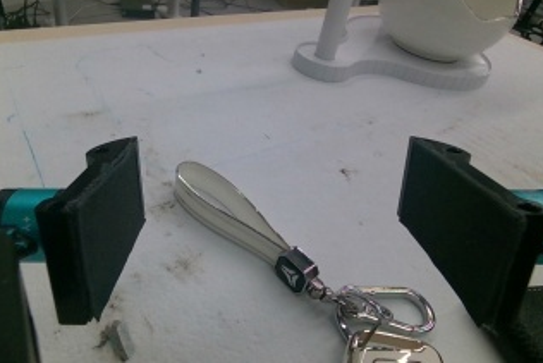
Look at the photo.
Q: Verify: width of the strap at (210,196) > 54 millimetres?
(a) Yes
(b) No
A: (b) No
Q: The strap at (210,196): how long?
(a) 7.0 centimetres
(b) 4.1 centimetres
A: (a) 7.0 centimetres
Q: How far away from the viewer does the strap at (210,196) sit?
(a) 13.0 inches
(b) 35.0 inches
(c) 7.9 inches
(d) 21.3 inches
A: (c) 7.9 inches
